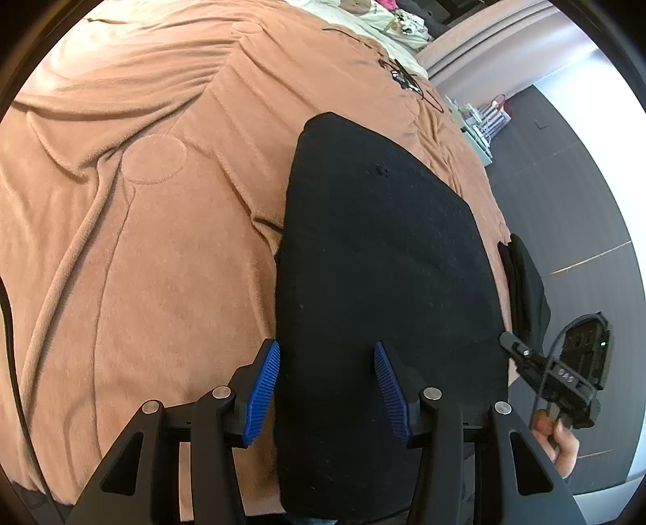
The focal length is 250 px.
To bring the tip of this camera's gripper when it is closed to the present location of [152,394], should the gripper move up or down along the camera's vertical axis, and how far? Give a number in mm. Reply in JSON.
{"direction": "down", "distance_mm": 26}

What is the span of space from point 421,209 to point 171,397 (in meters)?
0.226

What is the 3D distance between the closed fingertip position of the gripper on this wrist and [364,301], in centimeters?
3.3

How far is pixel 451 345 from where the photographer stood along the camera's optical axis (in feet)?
0.552

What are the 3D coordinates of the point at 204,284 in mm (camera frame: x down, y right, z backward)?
(2, -70, -134)

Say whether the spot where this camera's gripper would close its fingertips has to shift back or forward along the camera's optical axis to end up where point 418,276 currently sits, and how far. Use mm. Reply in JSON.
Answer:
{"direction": "forward", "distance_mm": 36}

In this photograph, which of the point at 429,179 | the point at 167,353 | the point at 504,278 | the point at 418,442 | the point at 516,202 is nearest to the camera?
the point at 418,442

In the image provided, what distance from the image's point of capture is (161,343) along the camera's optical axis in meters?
0.107

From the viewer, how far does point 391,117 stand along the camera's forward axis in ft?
1.144

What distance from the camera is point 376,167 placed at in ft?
0.602

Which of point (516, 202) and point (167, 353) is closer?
point (167, 353)

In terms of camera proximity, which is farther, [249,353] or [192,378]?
[249,353]

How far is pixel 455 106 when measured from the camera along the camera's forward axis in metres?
1.094

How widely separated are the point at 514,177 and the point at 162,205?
1.752m

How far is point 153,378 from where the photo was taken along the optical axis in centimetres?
9.9

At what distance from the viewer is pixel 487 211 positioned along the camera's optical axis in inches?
20.63

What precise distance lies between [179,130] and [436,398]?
0.775ft

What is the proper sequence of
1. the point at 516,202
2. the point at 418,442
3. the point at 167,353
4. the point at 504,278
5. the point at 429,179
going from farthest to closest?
the point at 516,202 > the point at 504,278 > the point at 429,179 > the point at 167,353 > the point at 418,442

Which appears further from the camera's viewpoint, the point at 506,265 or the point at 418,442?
the point at 506,265

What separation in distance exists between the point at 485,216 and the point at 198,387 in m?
0.646

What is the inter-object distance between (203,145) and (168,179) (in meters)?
0.043

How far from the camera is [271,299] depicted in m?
0.154

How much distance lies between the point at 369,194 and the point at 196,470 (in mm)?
179

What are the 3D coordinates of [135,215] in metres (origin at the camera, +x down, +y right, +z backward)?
(-0.040, -0.118, -0.118)

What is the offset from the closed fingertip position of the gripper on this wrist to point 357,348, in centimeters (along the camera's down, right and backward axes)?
(0.0, 1.8, 0.8)

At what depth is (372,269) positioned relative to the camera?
5.81 inches

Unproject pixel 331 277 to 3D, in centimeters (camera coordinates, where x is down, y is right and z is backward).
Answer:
(-0.1, 0.4, -13.3)
